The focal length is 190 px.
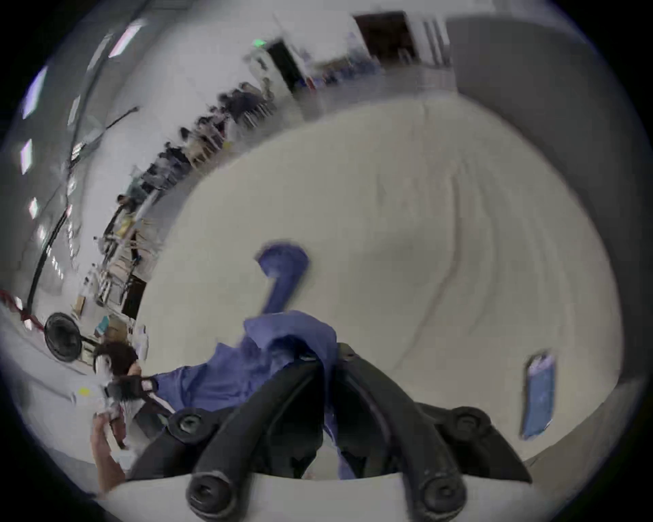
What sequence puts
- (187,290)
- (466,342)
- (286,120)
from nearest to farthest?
(466,342) < (187,290) < (286,120)

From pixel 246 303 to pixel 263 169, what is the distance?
76.6 cm

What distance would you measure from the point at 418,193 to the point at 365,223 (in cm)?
17.6

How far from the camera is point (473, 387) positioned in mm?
226

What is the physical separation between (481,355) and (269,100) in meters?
6.160

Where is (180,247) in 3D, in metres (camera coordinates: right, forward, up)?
(-0.832, 0.897, 0.078)

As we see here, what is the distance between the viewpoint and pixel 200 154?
391.5cm

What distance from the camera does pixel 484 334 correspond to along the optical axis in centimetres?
26.3

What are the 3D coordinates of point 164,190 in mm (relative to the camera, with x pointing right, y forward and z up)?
(-5716, 4950, 2514)

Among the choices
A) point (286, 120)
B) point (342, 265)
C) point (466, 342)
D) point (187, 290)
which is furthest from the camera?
point (286, 120)

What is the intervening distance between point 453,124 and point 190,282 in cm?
132.2

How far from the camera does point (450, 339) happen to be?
288mm

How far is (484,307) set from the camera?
28.6 cm

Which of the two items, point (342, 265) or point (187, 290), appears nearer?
point (342, 265)

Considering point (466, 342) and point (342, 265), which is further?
point (342, 265)

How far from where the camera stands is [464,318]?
294 millimetres

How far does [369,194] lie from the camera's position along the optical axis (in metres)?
0.536

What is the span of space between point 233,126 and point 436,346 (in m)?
5.203

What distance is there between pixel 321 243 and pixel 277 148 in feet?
3.023

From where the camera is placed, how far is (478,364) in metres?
0.243

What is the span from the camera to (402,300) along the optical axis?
1.179 feet

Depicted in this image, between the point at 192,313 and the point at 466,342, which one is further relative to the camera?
the point at 192,313

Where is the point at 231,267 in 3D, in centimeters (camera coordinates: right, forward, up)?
(-32.2, 60.4, -2.1)
